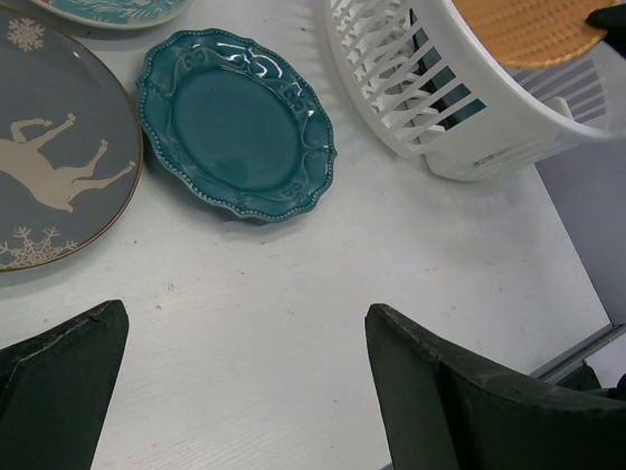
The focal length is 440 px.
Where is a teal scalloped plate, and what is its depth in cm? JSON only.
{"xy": [231, 119], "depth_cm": 42.5}
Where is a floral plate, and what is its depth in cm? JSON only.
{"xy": [110, 9], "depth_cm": 38.8}
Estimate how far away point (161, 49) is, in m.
0.393
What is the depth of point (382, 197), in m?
0.500
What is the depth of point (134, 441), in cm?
30.1
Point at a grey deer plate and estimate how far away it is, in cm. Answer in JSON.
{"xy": [26, 132], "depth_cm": 32.7}
